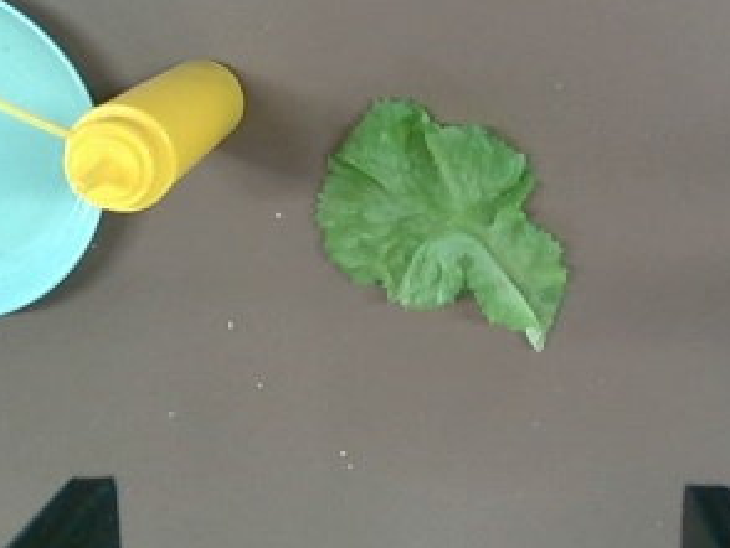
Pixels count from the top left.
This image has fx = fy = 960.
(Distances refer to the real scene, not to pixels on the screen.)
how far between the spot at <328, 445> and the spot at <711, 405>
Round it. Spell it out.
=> Nine inches
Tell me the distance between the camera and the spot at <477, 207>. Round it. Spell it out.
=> Twenty-one inches
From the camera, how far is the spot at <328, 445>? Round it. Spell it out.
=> Twenty-four inches
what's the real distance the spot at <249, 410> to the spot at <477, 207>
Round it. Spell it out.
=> Eight inches
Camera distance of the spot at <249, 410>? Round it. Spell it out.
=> Twenty-four inches
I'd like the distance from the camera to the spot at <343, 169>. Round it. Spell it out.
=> Twenty-two inches
